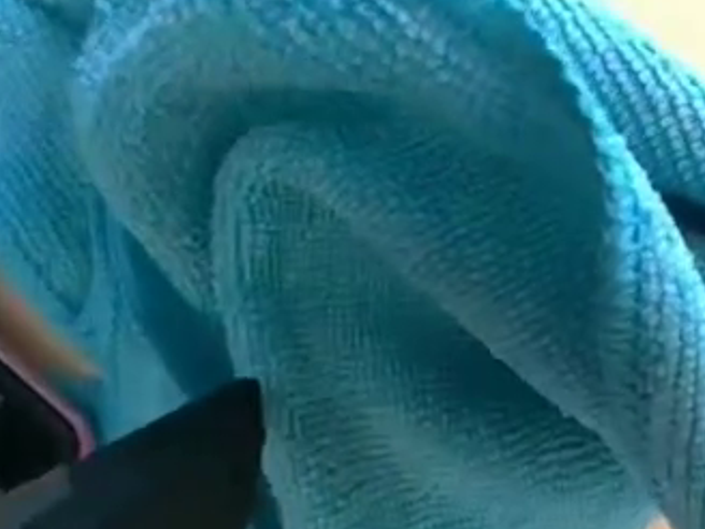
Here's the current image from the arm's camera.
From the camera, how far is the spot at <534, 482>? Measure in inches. Approximately 3.9in
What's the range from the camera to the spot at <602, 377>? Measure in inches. Approximately 2.9in
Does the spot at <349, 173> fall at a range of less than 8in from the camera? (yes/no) Yes
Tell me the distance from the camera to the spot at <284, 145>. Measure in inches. Approximately 3.7in
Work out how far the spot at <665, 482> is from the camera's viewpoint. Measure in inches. Approximately 2.8in
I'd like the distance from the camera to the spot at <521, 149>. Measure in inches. Approximately 3.1in
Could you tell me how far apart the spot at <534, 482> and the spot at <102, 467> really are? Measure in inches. Approximately 2.3in
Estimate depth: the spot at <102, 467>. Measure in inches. Approximately 3.1in
